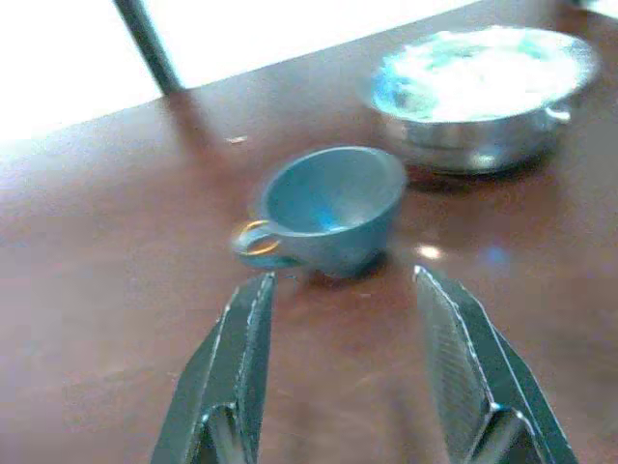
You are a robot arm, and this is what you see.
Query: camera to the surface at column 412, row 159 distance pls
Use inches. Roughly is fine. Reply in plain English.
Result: Its depth is about 12 in.
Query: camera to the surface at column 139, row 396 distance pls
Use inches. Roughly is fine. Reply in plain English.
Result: Its depth is about 9 in.
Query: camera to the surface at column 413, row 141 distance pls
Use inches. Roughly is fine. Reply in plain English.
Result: Its depth is about 12 in.
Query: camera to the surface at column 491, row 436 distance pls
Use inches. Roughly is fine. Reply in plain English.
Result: Its depth is about 3 in.
